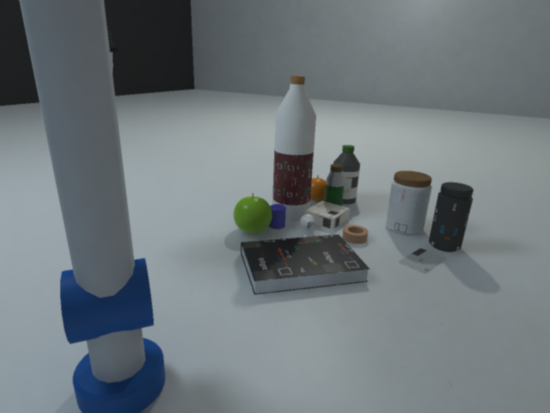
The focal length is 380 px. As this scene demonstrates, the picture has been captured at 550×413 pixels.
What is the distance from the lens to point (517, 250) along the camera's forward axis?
2.492ft

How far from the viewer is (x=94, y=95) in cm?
27.9

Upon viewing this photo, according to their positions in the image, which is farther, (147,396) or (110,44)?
(110,44)

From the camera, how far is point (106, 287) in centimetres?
34.1

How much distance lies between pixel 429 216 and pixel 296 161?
0.365 metres

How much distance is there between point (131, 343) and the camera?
0.379m

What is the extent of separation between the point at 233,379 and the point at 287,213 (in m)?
0.461

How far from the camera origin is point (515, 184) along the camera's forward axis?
118.3 cm

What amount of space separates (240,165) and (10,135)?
3.501 ft

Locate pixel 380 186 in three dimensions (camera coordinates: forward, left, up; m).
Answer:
(1.121, -0.313, 0.060)

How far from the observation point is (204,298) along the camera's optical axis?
57.5cm

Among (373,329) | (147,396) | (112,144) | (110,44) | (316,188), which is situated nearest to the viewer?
(112,144)

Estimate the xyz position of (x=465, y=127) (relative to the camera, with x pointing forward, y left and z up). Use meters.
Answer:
(2.203, -1.112, 0.459)

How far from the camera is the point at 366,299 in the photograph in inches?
23.10

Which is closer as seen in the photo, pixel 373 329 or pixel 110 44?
pixel 373 329

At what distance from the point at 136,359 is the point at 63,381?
0.353ft

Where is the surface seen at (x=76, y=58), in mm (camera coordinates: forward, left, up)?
(263, 138, 103)

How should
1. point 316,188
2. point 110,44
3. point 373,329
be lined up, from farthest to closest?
point 316,188, point 110,44, point 373,329

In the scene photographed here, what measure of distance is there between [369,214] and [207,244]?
1.320ft

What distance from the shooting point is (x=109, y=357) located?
37.0 cm

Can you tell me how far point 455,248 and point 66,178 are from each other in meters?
0.684

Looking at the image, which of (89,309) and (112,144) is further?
(89,309)

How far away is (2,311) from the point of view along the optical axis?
1.743ft
